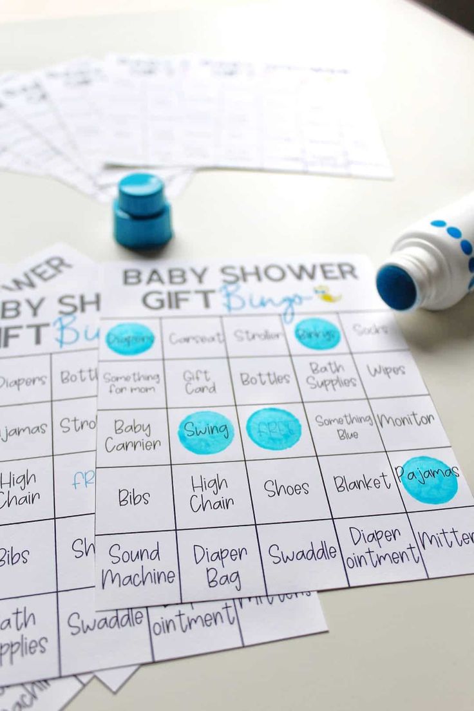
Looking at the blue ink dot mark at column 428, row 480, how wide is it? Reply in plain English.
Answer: Just about 21mm.
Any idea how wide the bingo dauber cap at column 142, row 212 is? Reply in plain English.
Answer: Somewhere near 32mm.
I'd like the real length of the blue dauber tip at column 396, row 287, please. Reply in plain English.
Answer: Somewhere around 20mm.
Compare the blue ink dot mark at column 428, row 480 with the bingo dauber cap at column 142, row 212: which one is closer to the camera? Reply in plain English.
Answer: The blue ink dot mark is closer.
